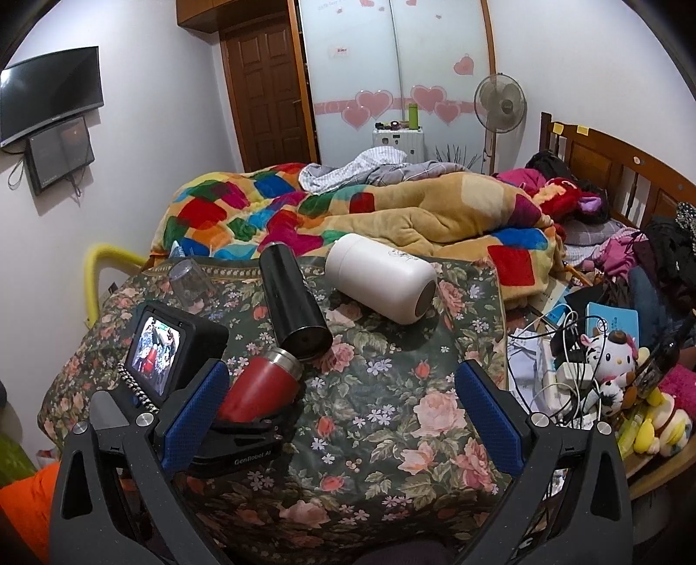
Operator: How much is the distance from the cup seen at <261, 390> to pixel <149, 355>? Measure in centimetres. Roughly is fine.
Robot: 12 cm
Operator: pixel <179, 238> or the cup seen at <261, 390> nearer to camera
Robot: The cup seen at <261, 390>
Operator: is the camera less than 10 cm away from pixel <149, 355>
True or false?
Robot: False
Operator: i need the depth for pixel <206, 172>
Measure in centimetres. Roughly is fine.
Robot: 207 cm
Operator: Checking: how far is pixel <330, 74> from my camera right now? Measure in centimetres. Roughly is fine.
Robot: 157 cm
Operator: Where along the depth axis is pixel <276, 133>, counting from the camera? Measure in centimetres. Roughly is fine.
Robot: 238 cm
